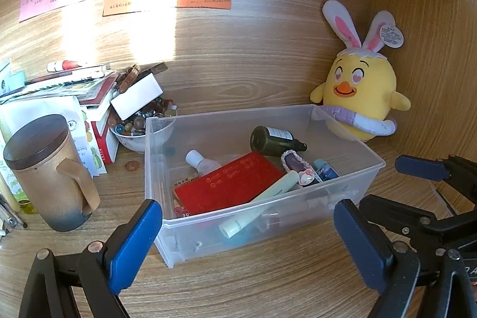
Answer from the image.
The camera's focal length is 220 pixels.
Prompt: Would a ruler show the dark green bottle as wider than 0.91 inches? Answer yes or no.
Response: Yes

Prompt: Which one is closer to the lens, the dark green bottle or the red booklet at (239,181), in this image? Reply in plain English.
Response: The red booklet is closer.

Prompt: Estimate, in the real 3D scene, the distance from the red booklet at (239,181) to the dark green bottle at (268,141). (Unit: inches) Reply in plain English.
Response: ~3 inches

